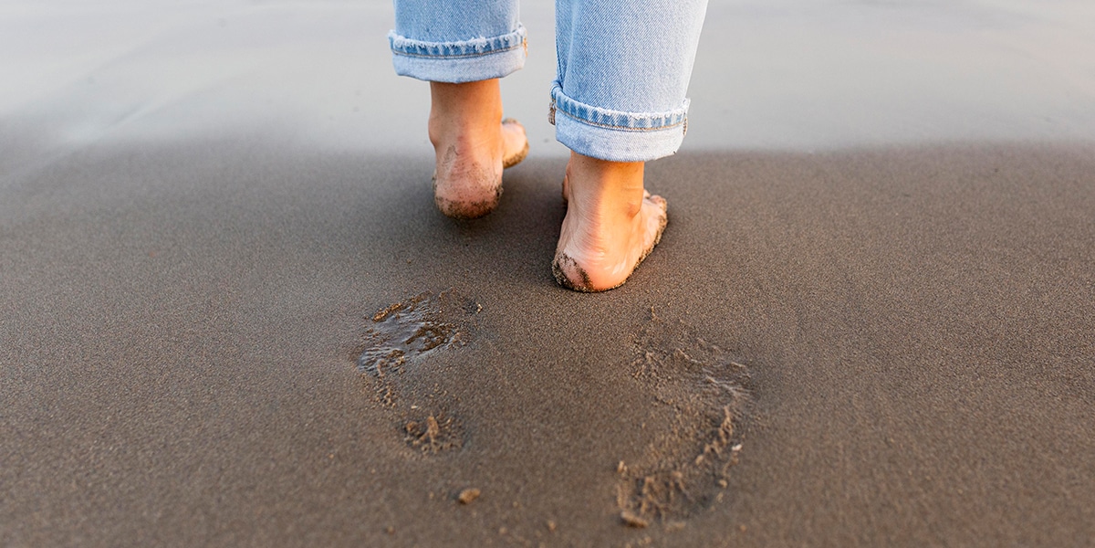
Between the point at (16, 450) and the rolled denim cuff at (458, 57), the more distant from the lens is the rolled denim cuff at (458, 57).
Along the camera's viewing axis, the point at (396, 363) is 35.2 inches out.
The vector from the rolled denim cuff at (458, 57) to the point at (960, 278) has a length of 25.9 inches.
The range from the camera to the point at (282, 329) is 37.3 inches.
The point at (960, 278) appears at a camera distance of 39.7 inches.
The distance separating the point at (16, 450) and the point at (396, 363) is roughly 14.0 inches.
